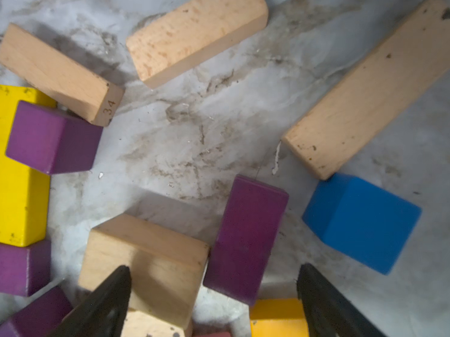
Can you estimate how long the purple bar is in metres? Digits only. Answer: 0.059
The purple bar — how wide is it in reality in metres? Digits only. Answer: 0.028
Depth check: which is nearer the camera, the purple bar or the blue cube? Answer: blue cube
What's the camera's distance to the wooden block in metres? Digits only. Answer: 0.097
